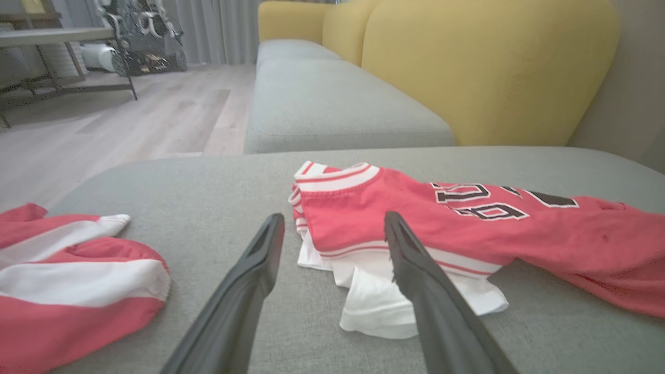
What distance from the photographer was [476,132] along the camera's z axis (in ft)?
2.25

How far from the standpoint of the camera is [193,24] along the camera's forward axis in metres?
2.88

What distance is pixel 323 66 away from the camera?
117.8 centimetres

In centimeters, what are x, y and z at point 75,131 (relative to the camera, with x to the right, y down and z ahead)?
(-141.1, -37.1, 131.8)

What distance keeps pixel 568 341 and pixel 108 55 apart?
3.57 m

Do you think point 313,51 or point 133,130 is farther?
point 313,51

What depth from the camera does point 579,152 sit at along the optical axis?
504mm

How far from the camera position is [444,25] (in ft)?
2.53

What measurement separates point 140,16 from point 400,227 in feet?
11.60

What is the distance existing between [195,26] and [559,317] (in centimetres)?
388.0

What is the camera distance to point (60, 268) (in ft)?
0.49

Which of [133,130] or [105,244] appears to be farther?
[133,130]

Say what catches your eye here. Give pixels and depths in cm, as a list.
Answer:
- garment [467,229]: 20.9 cm

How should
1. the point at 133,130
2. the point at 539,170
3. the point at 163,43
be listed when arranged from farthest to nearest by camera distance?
the point at 163,43 > the point at 133,130 > the point at 539,170

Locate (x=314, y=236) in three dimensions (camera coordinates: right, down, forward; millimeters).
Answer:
(-16, 31, 210)

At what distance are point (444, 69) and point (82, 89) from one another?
91.51 inches

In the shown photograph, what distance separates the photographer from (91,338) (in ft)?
0.46

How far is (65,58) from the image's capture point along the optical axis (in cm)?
208.3
